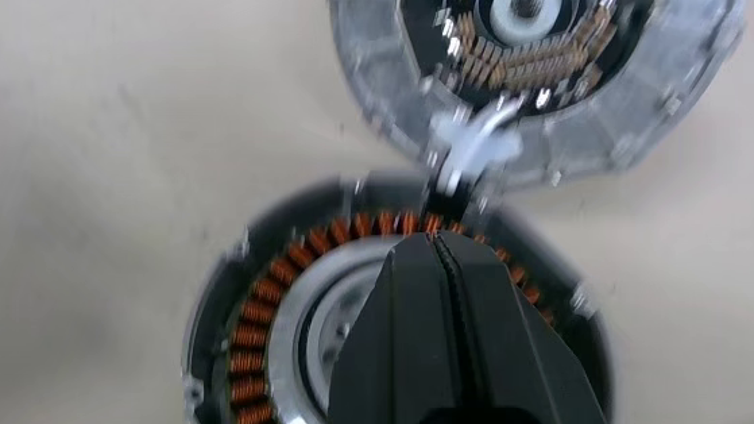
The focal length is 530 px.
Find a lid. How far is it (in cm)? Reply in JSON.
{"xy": [567, 8], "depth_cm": 12.8}
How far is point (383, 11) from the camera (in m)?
0.13
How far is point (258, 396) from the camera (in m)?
0.12
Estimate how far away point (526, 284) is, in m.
0.14
